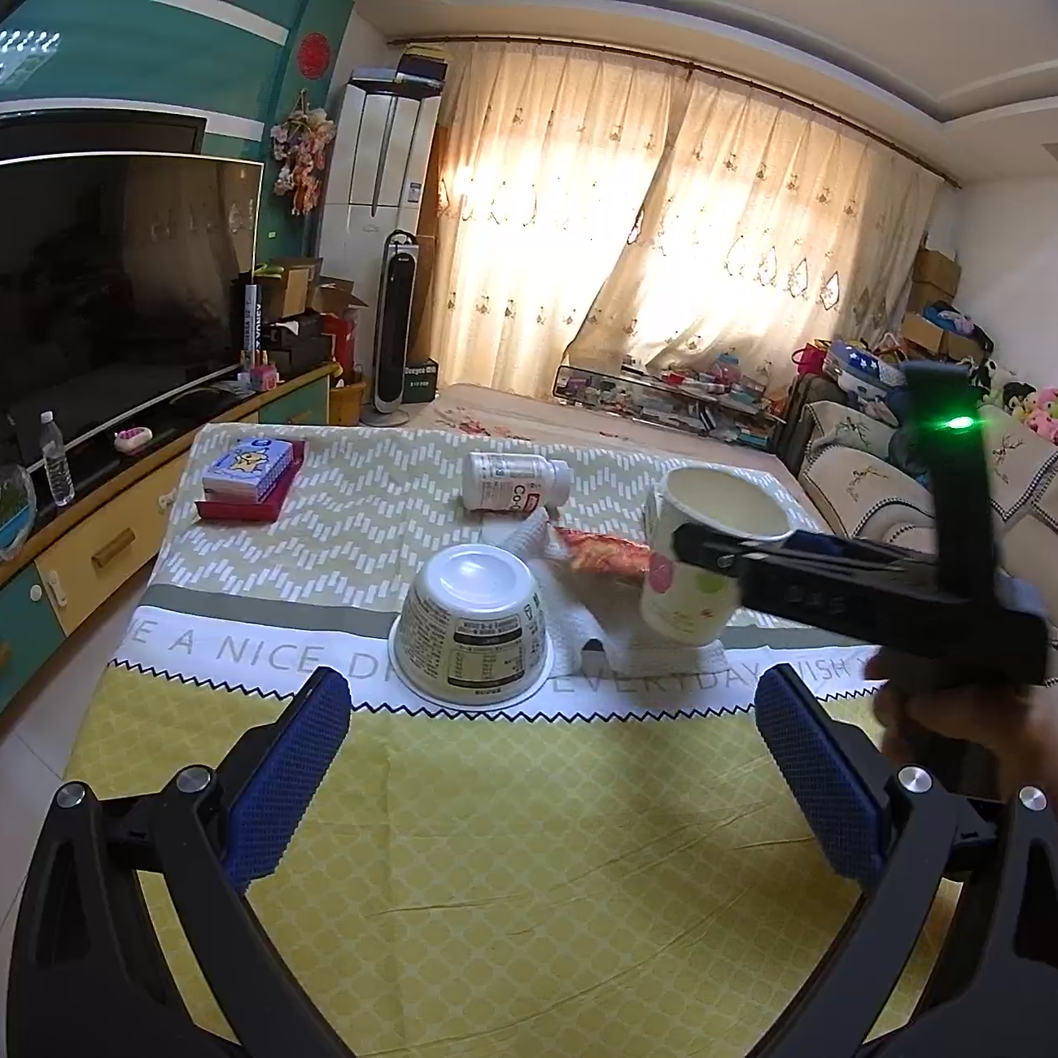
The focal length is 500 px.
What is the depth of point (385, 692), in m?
0.240
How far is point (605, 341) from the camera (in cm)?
273.9
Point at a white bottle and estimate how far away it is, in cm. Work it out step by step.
Location: (512, 483)
Endpoints: (463, 480), (571, 486)
Apparent span = sqrt((571 - 463)**2 + (486 - 480)**2) = 108 px
Actual span ~ 8.8 cm
Depth = focal length * actual span / apparent span = 500 * 8.8 / 108 = 40.7 cm
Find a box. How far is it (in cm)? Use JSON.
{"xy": [937, 269], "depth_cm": 194.6}
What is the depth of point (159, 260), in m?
1.051
